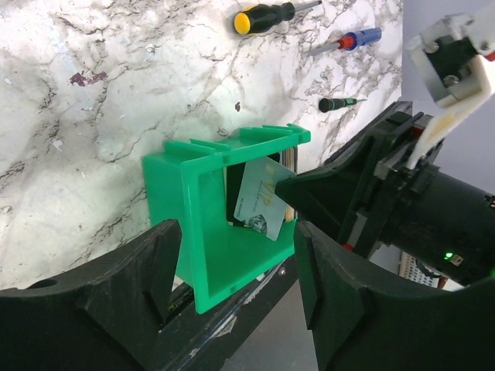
The green-black screwdriver at pixel (327, 104) or the yellow-handled screwdriver at pixel (258, 18): which one is nearer the fingertips?

The yellow-handled screwdriver

How far forward until the jaws are level with the green bin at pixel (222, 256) (cm)?

Approximately 5.4 centimetres

Give me the side offset to the green bin, measured from the fingertips. Answer in cm.

Left: 2.0 centimetres

